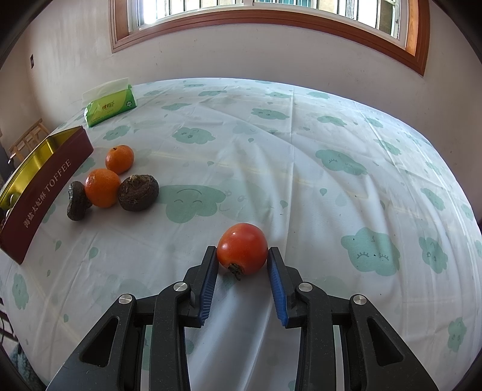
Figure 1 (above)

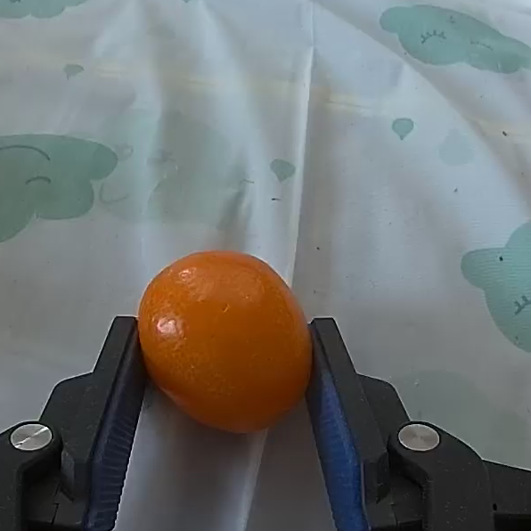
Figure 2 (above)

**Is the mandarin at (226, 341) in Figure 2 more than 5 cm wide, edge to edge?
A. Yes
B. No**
B

